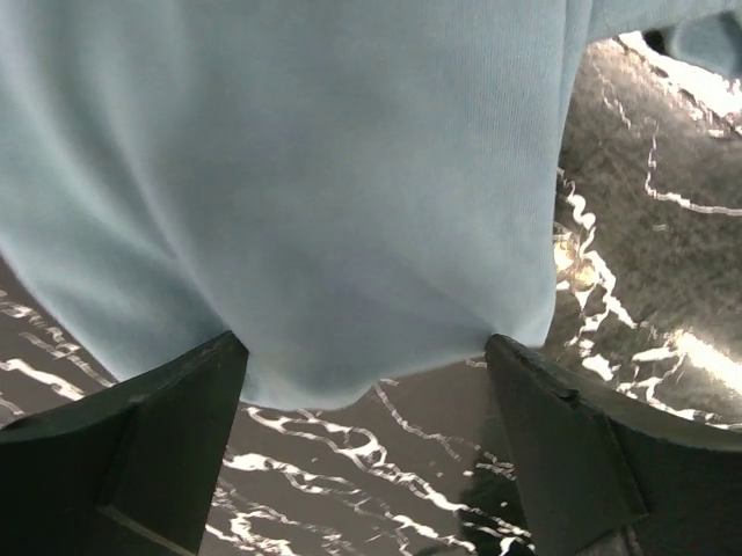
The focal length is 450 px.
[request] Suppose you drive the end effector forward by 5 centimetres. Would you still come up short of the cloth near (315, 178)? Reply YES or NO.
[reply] NO
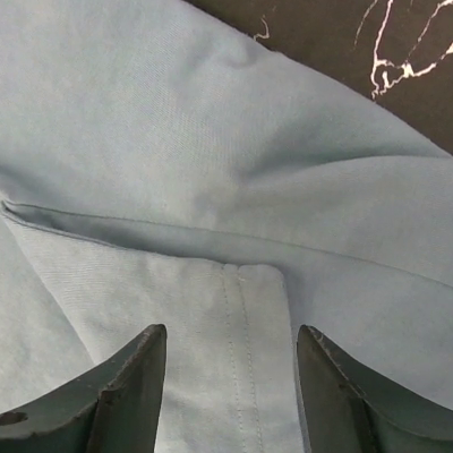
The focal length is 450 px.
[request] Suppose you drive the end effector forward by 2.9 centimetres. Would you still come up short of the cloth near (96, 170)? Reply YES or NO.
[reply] YES
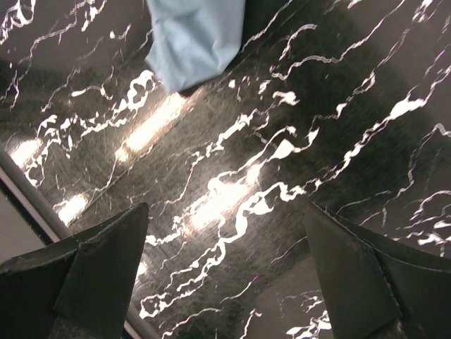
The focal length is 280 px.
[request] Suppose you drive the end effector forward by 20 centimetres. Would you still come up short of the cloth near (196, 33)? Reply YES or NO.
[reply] NO
